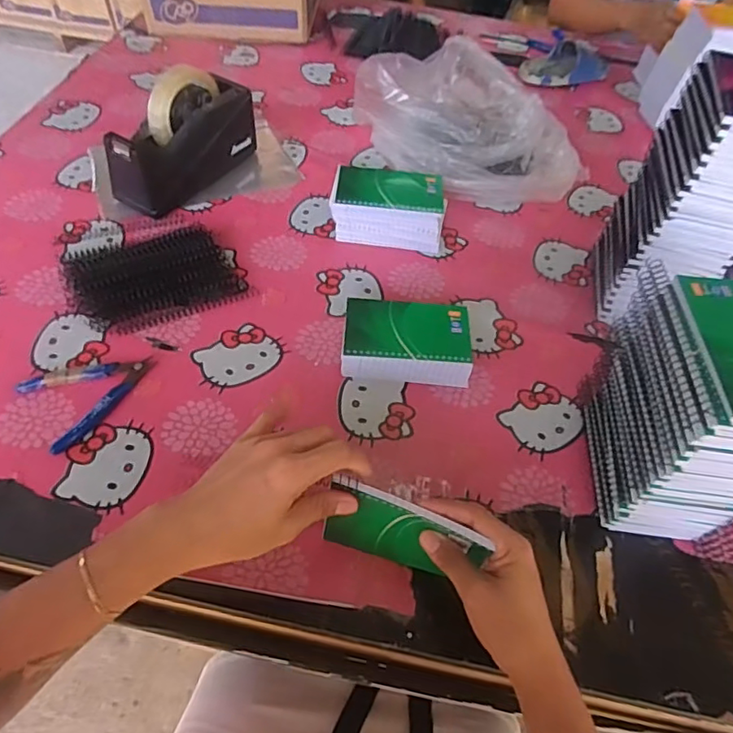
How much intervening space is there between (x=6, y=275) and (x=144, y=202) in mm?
175

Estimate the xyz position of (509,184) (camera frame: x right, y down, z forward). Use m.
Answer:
(0.193, -0.246, 0.744)

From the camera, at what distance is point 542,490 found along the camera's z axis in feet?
1.681

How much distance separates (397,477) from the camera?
50.9cm

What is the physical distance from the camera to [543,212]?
771 millimetres

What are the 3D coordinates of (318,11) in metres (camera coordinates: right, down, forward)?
(-0.097, -0.721, 1.128)

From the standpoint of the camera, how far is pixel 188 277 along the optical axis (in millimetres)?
638

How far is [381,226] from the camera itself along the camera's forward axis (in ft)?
2.240

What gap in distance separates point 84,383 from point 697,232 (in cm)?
60.6

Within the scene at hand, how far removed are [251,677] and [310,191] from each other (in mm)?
600

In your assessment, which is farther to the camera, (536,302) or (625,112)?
(625,112)

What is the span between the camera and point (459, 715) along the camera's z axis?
0.586m

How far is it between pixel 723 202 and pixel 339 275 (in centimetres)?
39.7

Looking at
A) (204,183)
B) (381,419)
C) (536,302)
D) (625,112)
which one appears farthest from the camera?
(625,112)

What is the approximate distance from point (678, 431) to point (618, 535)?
148 mm

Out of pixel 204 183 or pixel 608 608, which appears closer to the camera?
pixel 608 608

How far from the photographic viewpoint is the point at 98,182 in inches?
29.23

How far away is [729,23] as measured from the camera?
820mm

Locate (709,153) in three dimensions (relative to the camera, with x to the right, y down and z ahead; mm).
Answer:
(294, -183, 472)

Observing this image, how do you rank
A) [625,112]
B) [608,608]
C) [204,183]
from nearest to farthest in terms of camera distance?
[608,608]
[204,183]
[625,112]

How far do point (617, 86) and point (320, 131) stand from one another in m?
0.593

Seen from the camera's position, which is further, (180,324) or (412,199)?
(412,199)

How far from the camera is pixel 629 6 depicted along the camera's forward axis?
111.7cm
